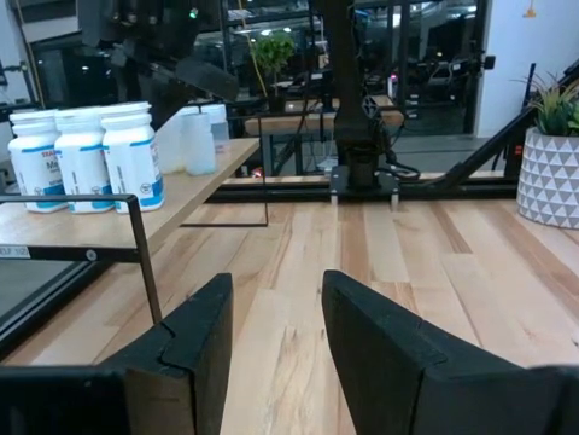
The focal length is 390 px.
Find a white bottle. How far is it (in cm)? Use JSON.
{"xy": [130, 137], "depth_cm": 29.9}
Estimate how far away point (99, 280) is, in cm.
52.5
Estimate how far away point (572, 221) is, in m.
0.53
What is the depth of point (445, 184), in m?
0.70
